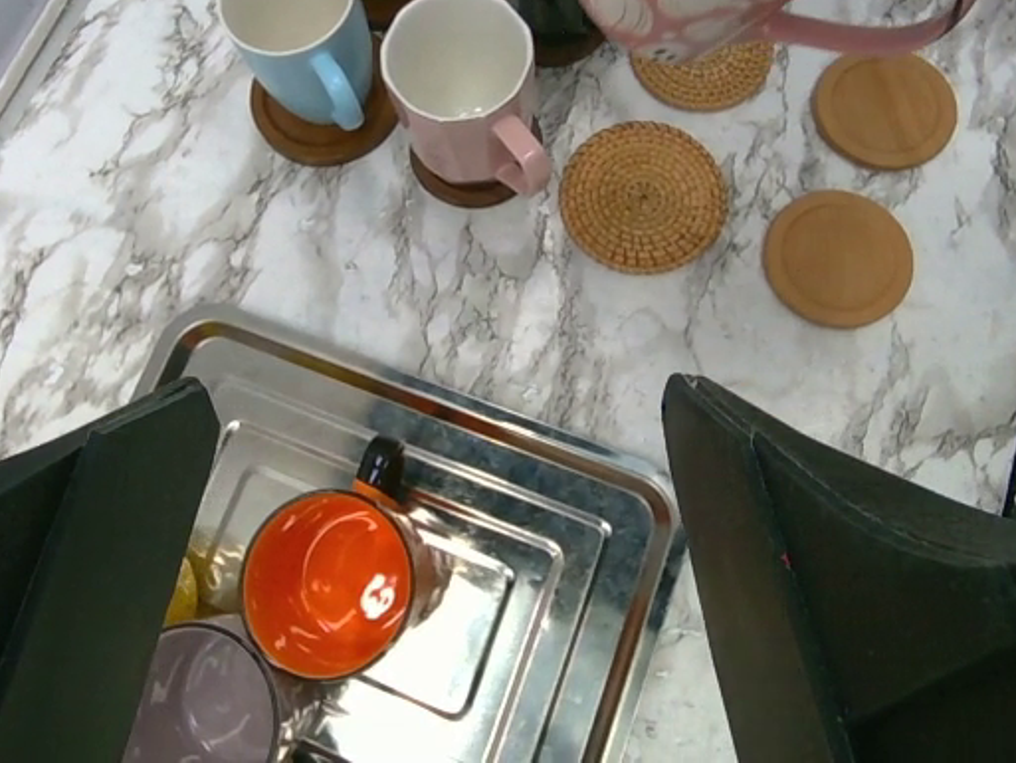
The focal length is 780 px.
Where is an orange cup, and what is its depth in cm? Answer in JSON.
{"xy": [337, 565], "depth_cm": 42.7}
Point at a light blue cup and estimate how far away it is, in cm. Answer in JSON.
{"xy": [294, 18], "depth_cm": 49.6}
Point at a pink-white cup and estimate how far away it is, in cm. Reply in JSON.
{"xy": [456, 54], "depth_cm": 45.1}
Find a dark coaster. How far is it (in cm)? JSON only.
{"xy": [311, 143], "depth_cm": 53.2}
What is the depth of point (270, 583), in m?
0.394
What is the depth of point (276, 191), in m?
0.536
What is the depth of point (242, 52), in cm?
44.7
